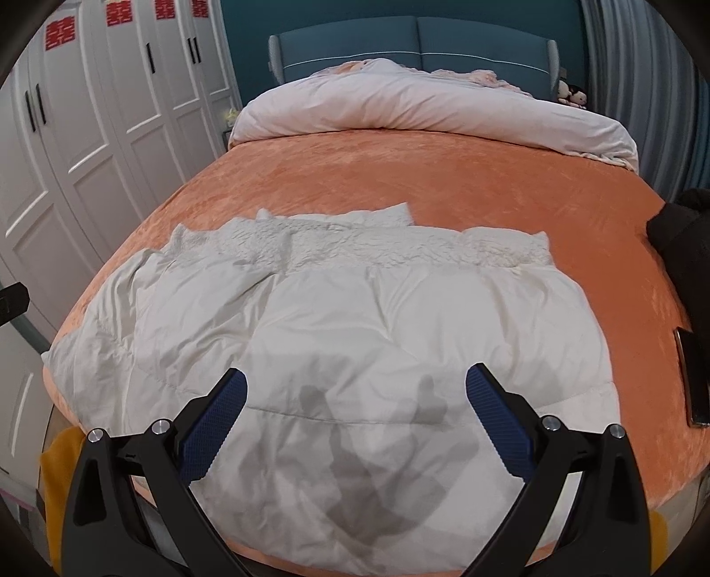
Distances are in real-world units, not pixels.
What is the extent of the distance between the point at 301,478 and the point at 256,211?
0.476 meters

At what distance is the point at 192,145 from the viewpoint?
4.420 feet

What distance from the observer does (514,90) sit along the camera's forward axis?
3.230 ft

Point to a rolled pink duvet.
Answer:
[422,107]

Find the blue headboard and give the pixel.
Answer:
(413, 49)

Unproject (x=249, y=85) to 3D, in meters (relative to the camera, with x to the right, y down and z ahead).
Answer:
(-0.809, -1.586, 1.569)

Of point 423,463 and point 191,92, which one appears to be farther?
point 191,92

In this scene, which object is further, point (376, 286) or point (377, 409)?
point (376, 286)

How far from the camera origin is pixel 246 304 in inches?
8.44

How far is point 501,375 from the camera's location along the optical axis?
0.474 ft

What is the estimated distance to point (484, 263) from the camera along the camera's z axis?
0.223 m

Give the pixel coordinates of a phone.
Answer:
[692,382]

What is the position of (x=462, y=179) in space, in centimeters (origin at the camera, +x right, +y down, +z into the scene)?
(22.0, -22.2, 48.9)

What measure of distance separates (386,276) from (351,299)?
0.125 ft

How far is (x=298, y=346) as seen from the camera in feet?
0.574

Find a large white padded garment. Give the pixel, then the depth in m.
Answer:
(355,329), 0.183 m

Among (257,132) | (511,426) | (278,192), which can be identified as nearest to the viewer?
(511,426)

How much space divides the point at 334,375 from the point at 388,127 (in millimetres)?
904

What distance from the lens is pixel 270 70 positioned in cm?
144.9

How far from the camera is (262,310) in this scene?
214 millimetres

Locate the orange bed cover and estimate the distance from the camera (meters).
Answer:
[444, 178], 0.500 meters

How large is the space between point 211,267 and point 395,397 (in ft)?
0.628
